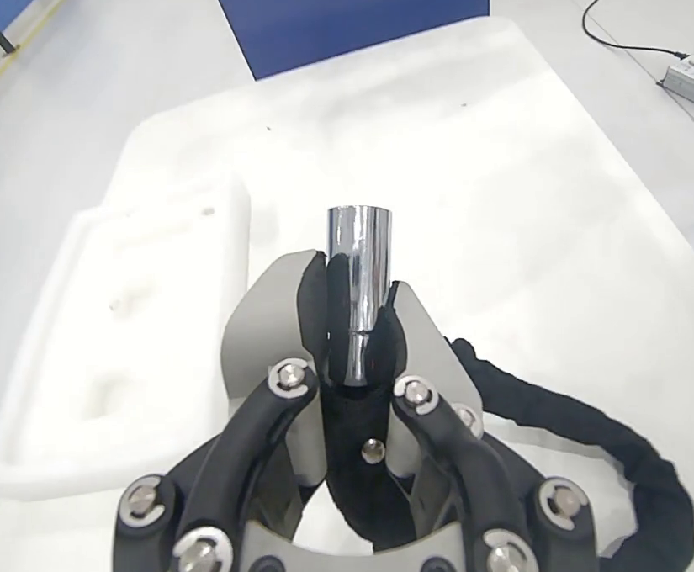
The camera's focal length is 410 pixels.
Depth-wise, which is further back, the surface at (535, 106) or the chrome cylinder @ (358, 279)? Answer: the surface at (535, 106)
whats closer to the camera the surface at (362, 25) or the surface at (365, 491) Answer: the surface at (365, 491)
From where this photo was taken, how far away is the surface at (685, 490)? Answer: 0.209 m
Calculate the distance from the surface at (390, 110) to the chrome cylinder @ (358, 279). Answer: 0.441 m
At what distance from the camera does the surface at (288, 161) appear? Answer: 0.489 m
